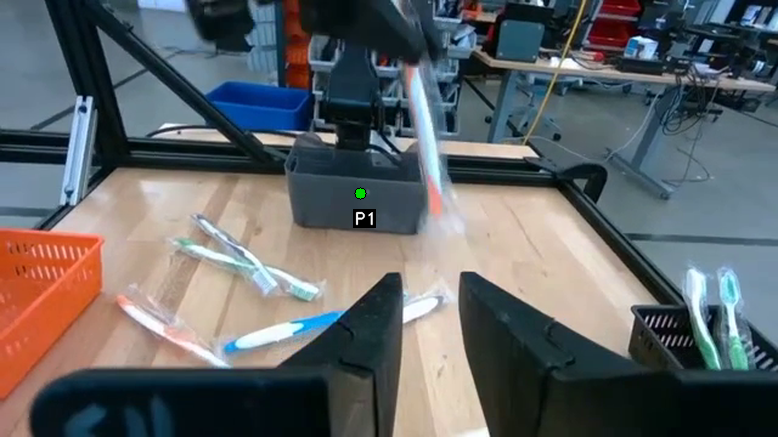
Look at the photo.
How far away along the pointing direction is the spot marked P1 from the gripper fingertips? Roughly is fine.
approx. 37 cm
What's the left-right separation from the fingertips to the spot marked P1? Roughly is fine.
left 5 cm
